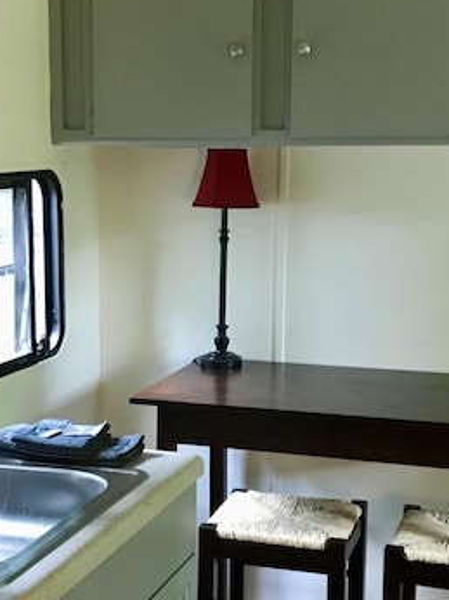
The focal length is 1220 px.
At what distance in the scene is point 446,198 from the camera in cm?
338

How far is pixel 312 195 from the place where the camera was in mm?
3475

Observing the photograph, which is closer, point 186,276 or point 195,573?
point 195,573

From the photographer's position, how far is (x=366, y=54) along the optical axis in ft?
9.94

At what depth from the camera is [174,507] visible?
2.36 metres

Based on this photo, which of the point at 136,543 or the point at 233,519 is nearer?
the point at 136,543

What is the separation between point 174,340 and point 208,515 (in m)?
0.53

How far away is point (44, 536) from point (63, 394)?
1.51m

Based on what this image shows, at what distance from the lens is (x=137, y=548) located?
2.17 meters

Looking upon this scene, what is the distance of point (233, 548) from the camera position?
3.08 meters

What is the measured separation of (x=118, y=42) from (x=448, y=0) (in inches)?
32.7

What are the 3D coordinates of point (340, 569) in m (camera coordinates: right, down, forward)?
(0.29, 0.67, 3.01)

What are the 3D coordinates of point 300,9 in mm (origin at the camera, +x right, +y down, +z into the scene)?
(184, -709, 3062)

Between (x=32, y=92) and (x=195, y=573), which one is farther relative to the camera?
(x=32, y=92)

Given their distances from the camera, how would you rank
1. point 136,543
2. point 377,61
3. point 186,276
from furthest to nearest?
point 186,276, point 377,61, point 136,543

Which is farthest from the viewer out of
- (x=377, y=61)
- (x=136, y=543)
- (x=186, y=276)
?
(x=186, y=276)

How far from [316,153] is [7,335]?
100 centimetres

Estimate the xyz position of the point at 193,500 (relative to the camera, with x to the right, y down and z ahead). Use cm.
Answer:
(-6, 41, 248)

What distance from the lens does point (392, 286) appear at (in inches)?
136

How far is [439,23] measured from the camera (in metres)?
2.98

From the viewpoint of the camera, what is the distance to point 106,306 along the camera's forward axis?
365 cm

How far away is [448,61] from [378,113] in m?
0.20

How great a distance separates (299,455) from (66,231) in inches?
35.0
